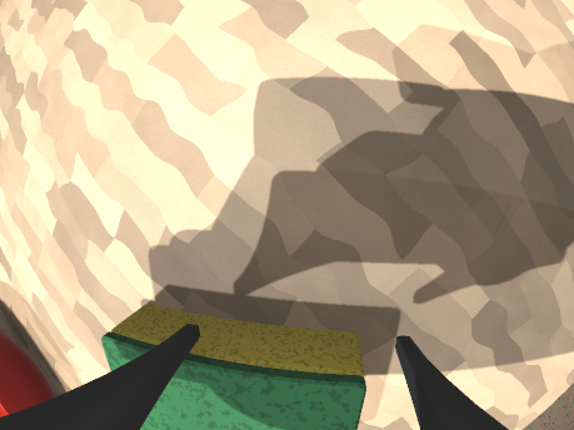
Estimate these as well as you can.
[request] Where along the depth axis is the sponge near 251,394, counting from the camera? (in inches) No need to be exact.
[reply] 3
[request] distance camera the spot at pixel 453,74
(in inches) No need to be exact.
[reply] 4
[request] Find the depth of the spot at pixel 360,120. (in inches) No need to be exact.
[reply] 4
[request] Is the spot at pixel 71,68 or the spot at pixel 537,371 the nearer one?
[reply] spot at pixel 537,371
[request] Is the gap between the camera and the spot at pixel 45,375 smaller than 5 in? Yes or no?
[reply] no
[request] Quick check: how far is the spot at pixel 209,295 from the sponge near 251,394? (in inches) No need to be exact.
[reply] 2
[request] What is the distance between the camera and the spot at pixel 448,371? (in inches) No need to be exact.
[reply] 4
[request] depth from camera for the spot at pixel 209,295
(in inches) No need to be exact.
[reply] 5
